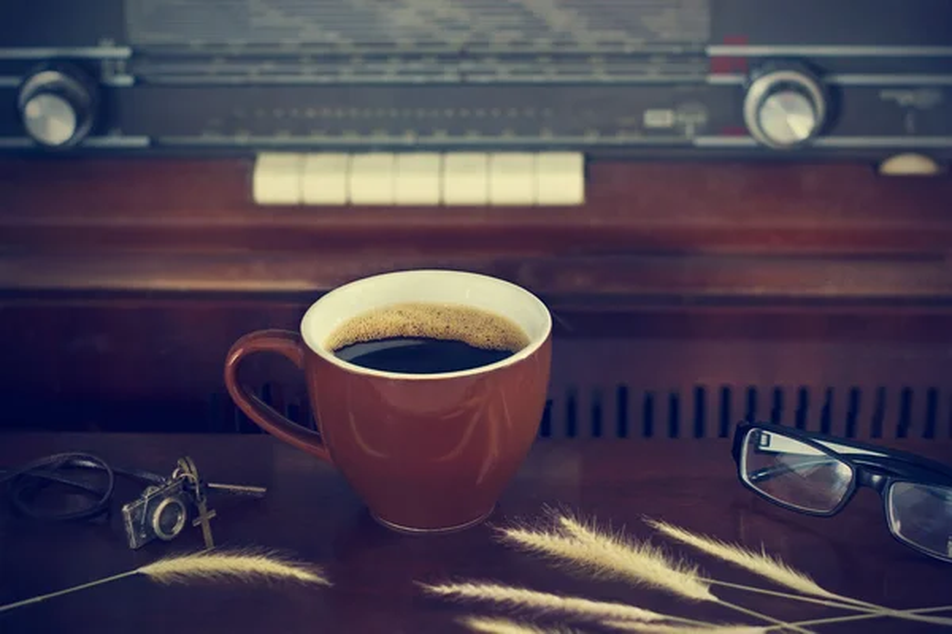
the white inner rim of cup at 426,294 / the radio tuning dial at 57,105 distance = 203 millimetres
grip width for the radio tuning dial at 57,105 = 36 millimetres
